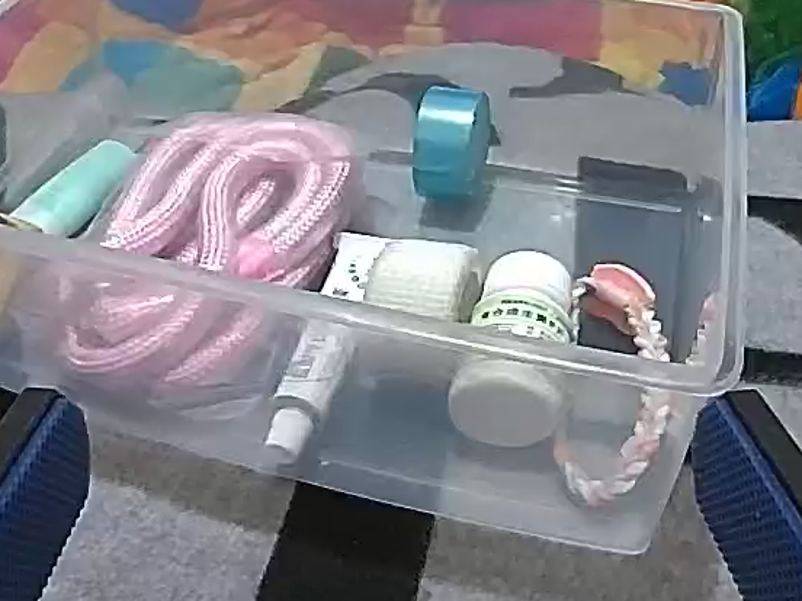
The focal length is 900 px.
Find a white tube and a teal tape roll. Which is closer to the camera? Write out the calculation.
White tube: pixel (310, 379), depth ≈ 19.0 cm
Teal tape roll: pixel (451, 128), depth ≈ 28.8 cm
Compare the depths: 19.0 < 28.8
Closer to the camera: white tube
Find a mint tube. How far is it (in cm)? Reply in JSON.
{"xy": [70, 186], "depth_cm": 30.9}
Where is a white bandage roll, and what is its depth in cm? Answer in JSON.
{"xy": [426, 277], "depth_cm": 22.9}
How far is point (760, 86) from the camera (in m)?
0.63
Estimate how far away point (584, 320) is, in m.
0.26
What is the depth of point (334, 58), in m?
0.32
